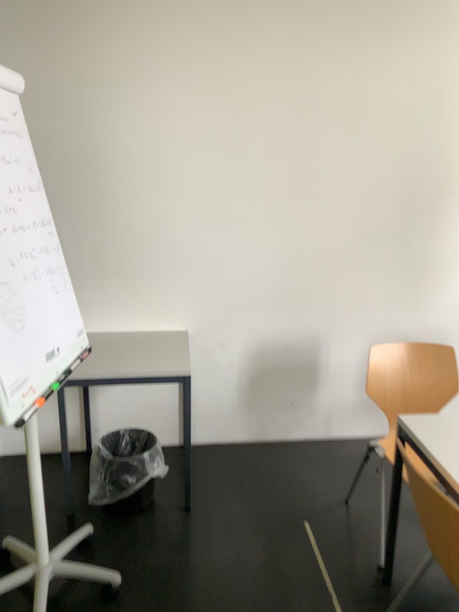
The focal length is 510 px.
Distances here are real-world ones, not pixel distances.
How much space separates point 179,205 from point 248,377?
42.4 inches

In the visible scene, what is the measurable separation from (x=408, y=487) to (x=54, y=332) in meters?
1.25

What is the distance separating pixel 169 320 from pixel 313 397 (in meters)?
0.99

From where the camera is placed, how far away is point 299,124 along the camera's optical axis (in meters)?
2.67

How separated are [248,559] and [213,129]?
2.05m

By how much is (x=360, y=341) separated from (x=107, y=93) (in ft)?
6.40

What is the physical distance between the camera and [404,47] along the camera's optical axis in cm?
263

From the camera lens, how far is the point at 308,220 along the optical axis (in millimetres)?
2803

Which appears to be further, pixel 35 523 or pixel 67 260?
pixel 67 260

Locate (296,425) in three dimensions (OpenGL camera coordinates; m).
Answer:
(0.42, -0.78, -3.12)

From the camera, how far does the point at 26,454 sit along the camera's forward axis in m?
1.71

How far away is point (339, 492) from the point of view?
8.52ft

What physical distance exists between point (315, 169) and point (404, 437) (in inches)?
60.8

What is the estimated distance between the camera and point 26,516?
2.39m

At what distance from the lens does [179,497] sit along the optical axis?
8.40ft

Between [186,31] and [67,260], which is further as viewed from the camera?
[67,260]

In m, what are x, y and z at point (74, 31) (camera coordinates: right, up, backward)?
(-0.75, 1.30, -2.46)

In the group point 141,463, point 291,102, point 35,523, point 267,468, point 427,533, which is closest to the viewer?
point 427,533

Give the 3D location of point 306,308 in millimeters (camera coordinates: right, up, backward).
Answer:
(447, -53, -2926)

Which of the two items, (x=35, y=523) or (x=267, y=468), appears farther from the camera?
(x=267, y=468)

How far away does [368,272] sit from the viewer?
9.55ft

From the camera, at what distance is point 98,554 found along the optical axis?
6.96ft

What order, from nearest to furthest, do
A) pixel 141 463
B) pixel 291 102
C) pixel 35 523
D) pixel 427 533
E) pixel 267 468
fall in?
pixel 427 533
pixel 35 523
pixel 141 463
pixel 291 102
pixel 267 468
